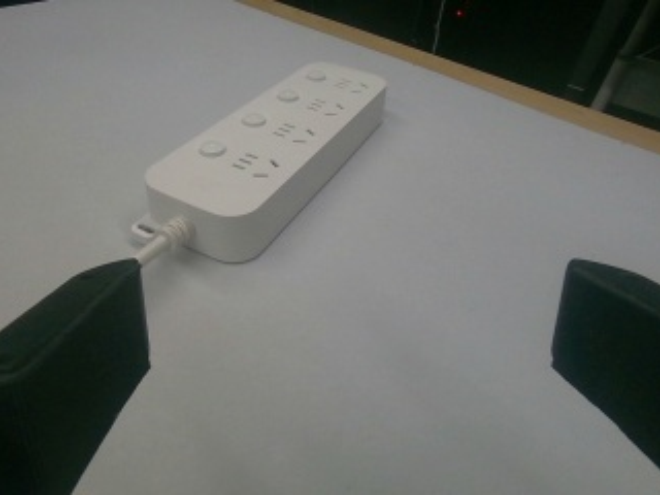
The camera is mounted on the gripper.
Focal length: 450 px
Q: Distance from camera: which is greater, the surface at 182,97 or the surface at 378,460?
A: the surface at 182,97
Q: The surface at 341,157 is further than the surface at 3,227 by how much?
A: 71mm
Q: Depth to the surface at 436,143, please.
A: 347mm
Q: Give me the range from the camera to the surface at 491,275.
A: 246mm
Q: Depth to the surface at 421,29, please.
A: 1890mm
